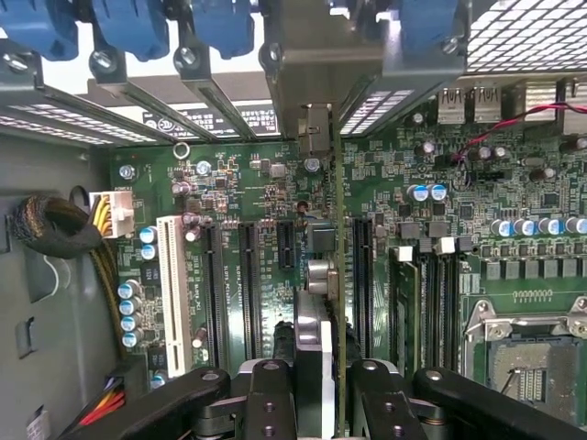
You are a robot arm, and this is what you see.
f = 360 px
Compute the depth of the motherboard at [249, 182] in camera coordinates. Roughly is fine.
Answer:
Around 20cm.
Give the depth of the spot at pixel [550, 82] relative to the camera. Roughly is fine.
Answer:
16cm.
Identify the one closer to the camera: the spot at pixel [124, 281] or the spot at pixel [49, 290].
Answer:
The spot at pixel [49, 290].
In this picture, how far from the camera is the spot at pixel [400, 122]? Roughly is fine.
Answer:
Close to 19cm.
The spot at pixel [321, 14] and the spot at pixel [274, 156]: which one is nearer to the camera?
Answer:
The spot at pixel [321, 14], by the look of it.
